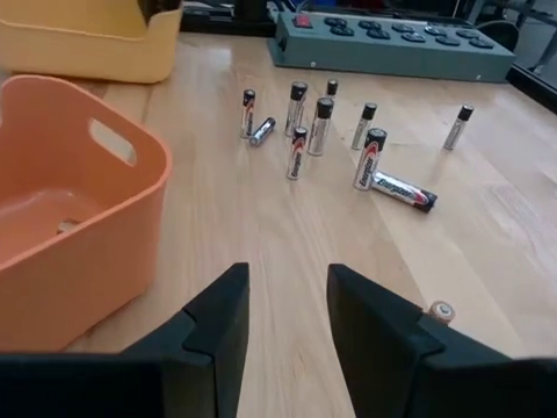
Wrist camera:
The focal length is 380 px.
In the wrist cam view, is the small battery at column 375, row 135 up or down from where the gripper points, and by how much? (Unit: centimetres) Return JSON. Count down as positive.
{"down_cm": -1.1}
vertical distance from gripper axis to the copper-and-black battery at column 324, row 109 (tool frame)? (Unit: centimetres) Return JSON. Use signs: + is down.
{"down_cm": -2.5}
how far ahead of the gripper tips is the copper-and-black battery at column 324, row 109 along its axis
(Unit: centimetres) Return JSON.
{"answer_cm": 22.4}
